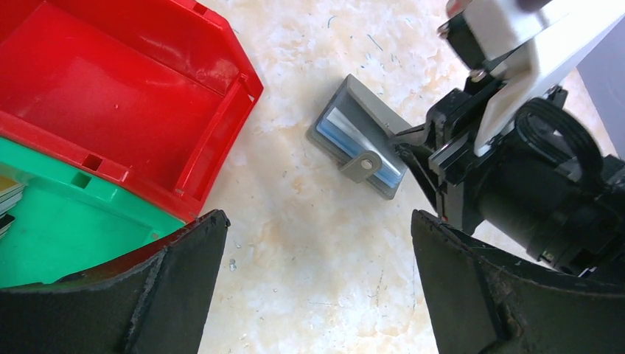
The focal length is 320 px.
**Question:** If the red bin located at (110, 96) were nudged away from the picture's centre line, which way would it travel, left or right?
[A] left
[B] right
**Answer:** A

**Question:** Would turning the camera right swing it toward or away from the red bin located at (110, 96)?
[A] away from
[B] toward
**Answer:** A

